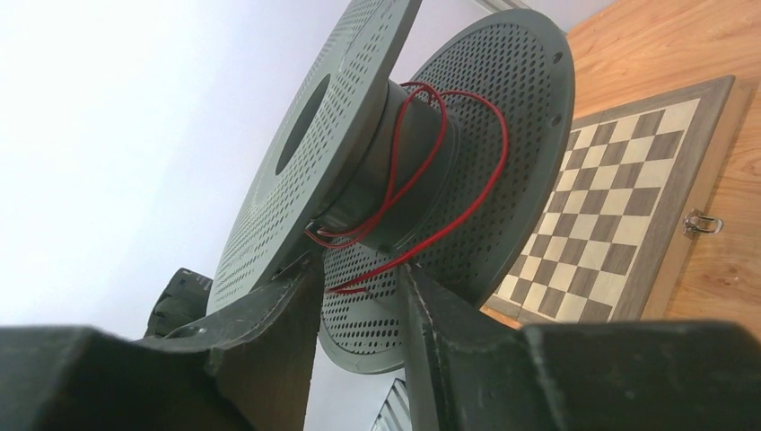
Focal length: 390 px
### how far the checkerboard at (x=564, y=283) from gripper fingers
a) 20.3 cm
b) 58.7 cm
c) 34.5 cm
c)

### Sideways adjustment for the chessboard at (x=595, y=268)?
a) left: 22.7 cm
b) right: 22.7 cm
b)

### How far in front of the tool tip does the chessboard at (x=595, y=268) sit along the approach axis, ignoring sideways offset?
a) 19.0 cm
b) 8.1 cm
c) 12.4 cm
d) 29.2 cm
c)

